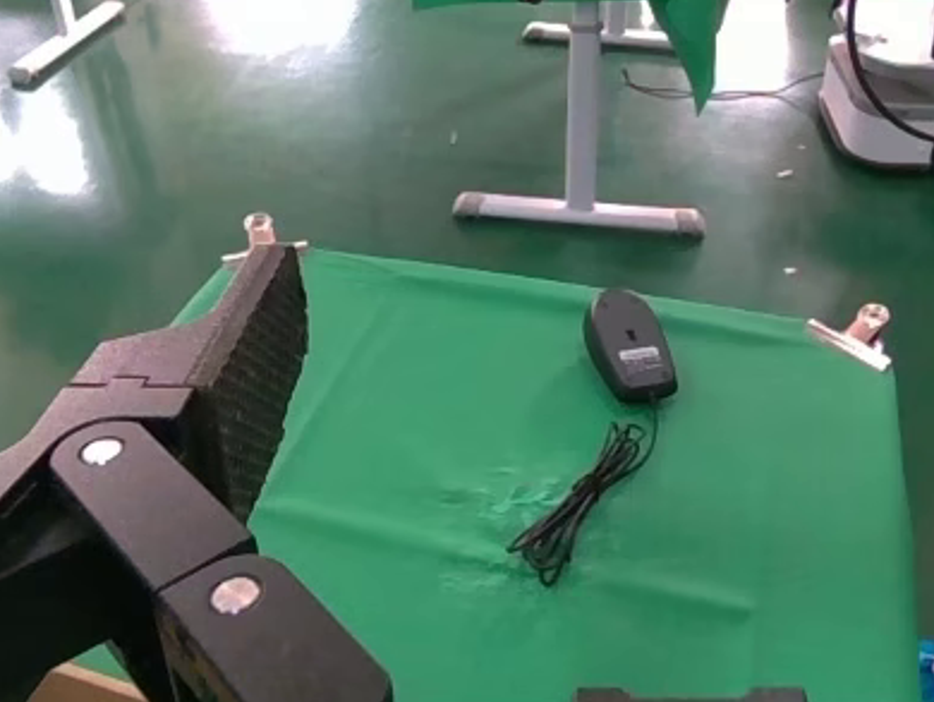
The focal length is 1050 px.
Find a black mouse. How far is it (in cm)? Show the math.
Location: (628, 346)
Opposite edges: (593, 360), (665, 333)
Apparent span = √((665 - 593)² + (360 - 333)²) = 77 px
True span ≈ 6.4 cm
Distance from the camera = focal length × true span / apparent span = 1050 × 6.4 / 77 = 87.3 cm
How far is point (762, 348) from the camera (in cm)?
87.3
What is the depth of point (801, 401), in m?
0.825
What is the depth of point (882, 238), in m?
2.318
